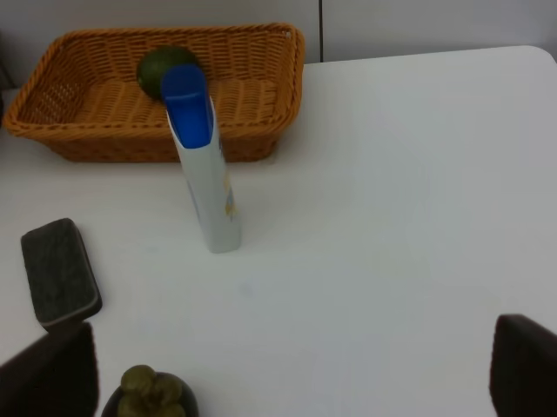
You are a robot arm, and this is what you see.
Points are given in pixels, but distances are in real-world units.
A straight line from point (x=513, y=340) to point (x=137, y=90) would be 60.2 centimeters long.
Depth-wise, of point (x=386, y=95) and point (x=289, y=196), the nearer is point (x=289, y=196).
The scene depth at point (x=225, y=31) is 61.3 centimeters.
Measured from the camera, point (x=513, y=340) is 10.8 centimeters away.
